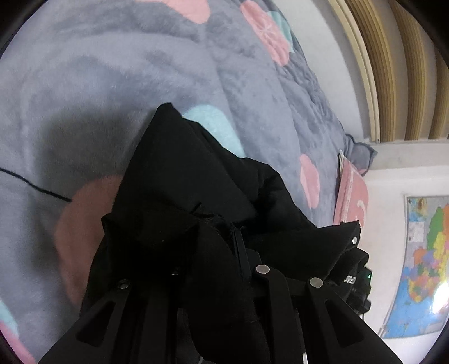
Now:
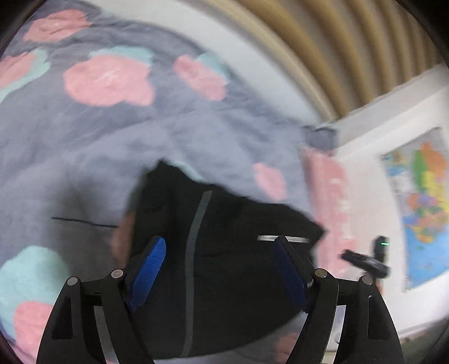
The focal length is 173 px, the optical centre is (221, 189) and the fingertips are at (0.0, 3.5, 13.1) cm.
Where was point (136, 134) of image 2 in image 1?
[165, 45]
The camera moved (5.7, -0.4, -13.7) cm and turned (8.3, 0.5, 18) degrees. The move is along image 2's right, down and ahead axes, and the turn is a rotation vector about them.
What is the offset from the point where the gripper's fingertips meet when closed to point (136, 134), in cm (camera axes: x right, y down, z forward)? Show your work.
Match in image 1: (165, 45)
Lens distortion: too large to triangulate
Depth by eye ~ 28.5 cm
Right of the camera ~ -16.0 cm
Down from the camera ~ -10.4 cm
From the fingertips = (right, down, depth) - fingertips = (-16.0, -10.4, 28.5) - (0.0, 3.5, 13.1) = (-16.0, -13.9, 15.4) cm
Between the fingers? no
